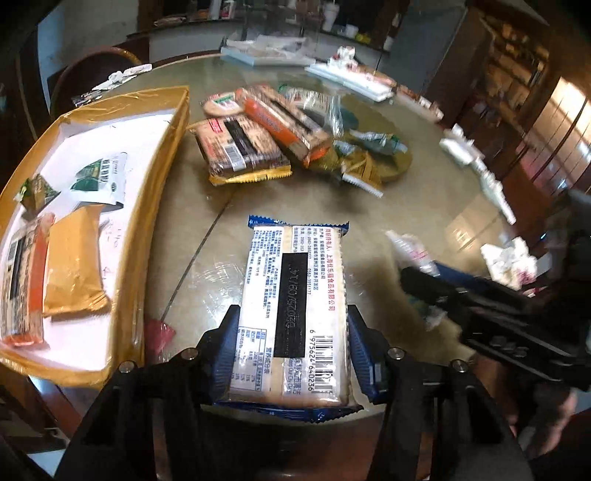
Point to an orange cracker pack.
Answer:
(33,281)

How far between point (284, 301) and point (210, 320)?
0.081m

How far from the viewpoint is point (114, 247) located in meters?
0.132

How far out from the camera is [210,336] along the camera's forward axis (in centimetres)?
9.2

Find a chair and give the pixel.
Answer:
(92, 70)

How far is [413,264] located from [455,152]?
51.9cm

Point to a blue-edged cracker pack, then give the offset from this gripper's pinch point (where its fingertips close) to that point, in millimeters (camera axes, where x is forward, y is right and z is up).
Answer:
(295, 295), offset (-16, 2, 12)

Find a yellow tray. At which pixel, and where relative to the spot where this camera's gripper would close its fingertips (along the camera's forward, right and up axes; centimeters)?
(162, 155), offset (2.0, -10.3, 11.0)

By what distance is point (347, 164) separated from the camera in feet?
0.720

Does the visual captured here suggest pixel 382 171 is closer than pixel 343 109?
Yes

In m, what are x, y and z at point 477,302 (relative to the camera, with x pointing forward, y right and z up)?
(0.093, 0.102, -0.029)

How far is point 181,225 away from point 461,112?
222.9 cm

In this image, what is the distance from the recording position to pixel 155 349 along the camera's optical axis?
136 millimetres

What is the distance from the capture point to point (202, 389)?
0.223ft

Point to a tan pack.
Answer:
[74,259]

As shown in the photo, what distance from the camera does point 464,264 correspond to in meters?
0.262

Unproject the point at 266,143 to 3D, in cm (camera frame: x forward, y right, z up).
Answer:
(20.2, -2.4, 10.2)

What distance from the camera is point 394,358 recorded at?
72 mm

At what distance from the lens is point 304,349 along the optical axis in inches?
3.85

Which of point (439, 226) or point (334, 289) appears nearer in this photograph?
point (334, 289)

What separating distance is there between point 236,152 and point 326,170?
0.115 metres

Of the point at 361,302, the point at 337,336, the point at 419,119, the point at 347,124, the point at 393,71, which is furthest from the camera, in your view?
the point at 393,71
